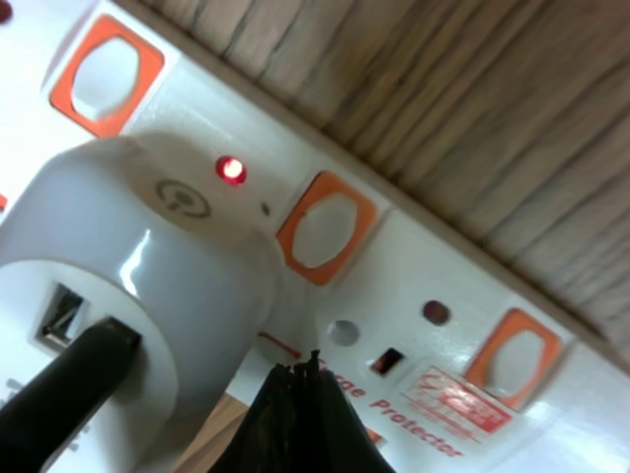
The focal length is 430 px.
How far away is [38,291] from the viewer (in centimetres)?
6.2

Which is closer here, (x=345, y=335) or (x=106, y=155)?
(x=106, y=155)

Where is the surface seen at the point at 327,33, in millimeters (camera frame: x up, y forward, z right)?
(47, 98, 3)

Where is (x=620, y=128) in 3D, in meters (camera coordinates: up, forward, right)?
(0.025, 0.099, 0.071)

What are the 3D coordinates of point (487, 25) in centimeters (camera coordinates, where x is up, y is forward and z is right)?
(4.7, 9.4, 3.8)

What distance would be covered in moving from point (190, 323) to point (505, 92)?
0.281 ft

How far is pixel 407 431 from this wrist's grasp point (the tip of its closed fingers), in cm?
3.2

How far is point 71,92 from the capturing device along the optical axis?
0.277 ft

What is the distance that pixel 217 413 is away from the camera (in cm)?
14.9

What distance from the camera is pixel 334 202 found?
91 millimetres

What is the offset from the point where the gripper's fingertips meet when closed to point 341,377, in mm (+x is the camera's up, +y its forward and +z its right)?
(0, 9, 8)

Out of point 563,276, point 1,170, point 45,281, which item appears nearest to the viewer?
point 45,281

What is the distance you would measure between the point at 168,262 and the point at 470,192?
0.257ft

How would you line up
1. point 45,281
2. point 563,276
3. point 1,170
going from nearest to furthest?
point 45,281 < point 1,170 < point 563,276

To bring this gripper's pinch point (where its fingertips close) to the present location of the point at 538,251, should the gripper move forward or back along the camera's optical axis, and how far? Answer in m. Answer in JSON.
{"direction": "forward", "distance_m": 0.017}

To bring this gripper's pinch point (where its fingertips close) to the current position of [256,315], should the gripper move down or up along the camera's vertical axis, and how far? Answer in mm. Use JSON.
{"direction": "up", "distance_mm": 21}

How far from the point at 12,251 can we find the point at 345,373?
0.073 m

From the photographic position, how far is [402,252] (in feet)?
0.305

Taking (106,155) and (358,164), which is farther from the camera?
(358,164)

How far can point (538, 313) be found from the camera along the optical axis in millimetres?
99

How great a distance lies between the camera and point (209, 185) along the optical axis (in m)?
0.079

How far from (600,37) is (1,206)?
0.140m

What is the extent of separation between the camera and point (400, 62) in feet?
0.323

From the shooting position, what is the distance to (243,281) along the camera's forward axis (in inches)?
2.61

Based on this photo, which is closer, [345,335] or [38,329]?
[38,329]
